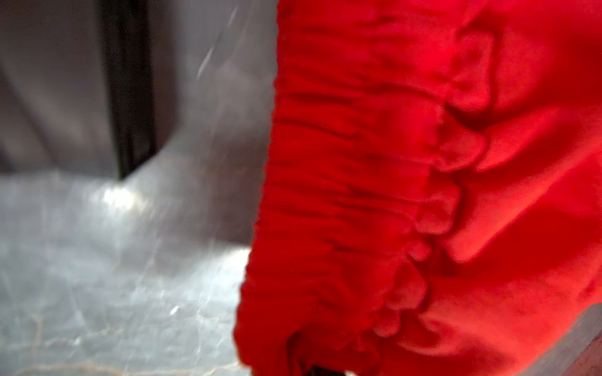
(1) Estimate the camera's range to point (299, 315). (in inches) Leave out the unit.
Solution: 3.3
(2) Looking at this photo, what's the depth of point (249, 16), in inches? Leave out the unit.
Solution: 3.1
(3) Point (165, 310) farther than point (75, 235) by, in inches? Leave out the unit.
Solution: 0.9
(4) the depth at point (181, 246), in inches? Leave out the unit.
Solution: 3.8
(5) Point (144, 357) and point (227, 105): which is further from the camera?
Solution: point (144, 357)
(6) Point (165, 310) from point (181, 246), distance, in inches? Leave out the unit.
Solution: 1.4
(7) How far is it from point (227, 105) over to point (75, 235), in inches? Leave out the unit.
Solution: 3.0
